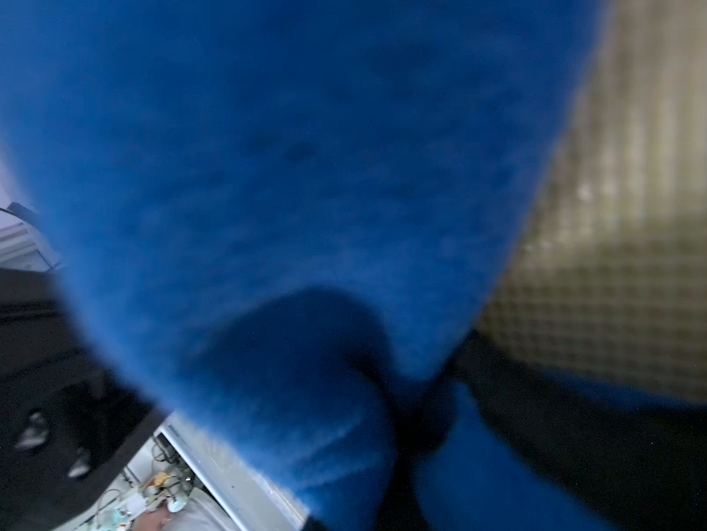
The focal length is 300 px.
the spot at 37,351 depth: 82 mm.
estimated depth of the spot at 260,471: 70 mm.
depth of the spot at 85,402: 100 mm.
the spot at 490,348 depth value: 77 mm.
estimated depth of the spot at 316,497: 67 mm.
closest between the spot at 380,462 and the spot at 113,426: The spot at 380,462.
